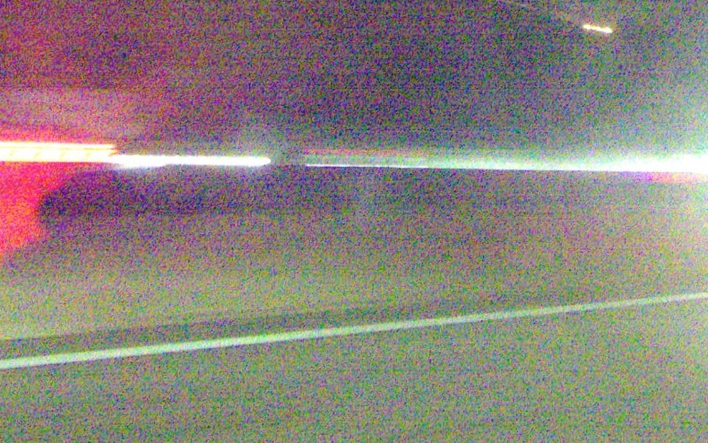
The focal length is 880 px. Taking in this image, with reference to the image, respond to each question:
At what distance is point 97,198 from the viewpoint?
862 cm

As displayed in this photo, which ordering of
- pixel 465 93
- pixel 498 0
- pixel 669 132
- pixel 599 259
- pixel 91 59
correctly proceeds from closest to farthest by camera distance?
1. pixel 599 259
2. pixel 91 59
3. pixel 465 93
4. pixel 669 132
5. pixel 498 0

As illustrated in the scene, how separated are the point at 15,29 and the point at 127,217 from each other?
16.7 m

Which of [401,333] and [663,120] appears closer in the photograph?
[401,333]

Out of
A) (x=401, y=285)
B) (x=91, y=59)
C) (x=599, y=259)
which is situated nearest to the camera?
(x=401, y=285)

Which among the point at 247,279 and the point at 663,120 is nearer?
the point at 247,279

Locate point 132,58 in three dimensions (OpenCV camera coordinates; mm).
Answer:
(-6209, -4423, 25300)

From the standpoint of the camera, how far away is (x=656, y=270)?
10963 mm

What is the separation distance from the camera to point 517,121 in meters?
33.1

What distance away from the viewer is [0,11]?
22258 mm

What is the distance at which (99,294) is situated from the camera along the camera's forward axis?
7.76 metres

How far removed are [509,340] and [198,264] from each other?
292 cm

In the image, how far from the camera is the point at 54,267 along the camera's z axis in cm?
761

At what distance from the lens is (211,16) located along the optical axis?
1074 inches

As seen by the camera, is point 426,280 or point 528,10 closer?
point 426,280

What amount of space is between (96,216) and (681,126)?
3436 centimetres

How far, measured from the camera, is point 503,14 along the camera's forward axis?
39410 millimetres

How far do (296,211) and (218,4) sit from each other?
20.0 meters

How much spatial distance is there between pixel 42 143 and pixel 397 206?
581 cm

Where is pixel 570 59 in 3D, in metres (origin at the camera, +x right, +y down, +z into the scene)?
(9.44, -6.75, 37.34)

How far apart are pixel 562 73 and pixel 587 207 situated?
2754cm

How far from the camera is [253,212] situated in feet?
27.7

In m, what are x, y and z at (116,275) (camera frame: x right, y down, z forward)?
(-2.03, 0.44, 7.88)
